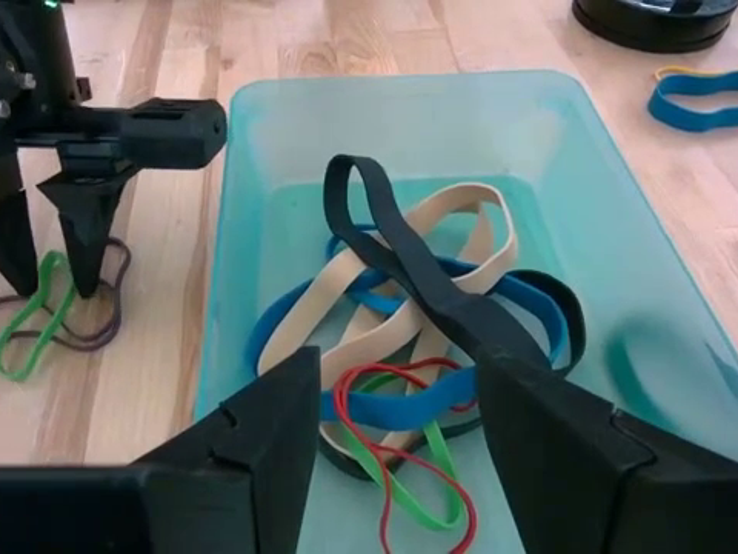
So how far away from us is the spot at 532,448 in this picture? Measure in cm.
8.1 cm.
Which one is closer to the lens, the spot at 525,222 or the spot at 152,356, in this image?
The spot at 152,356.
Depth-wise, which is further back, the spot at 592,428 or the spot at 532,30?
The spot at 532,30.
Do you think the spot at 485,211 or the spot at 668,163 is closer to the camera?
The spot at 485,211.
